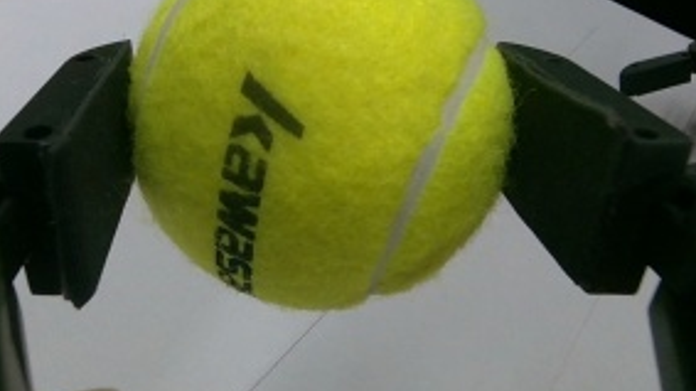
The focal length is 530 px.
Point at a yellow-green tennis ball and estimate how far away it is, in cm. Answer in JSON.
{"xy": [323, 99], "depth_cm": 7.6}
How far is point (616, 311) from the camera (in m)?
0.27
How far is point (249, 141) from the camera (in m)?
0.08
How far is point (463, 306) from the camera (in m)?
0.25
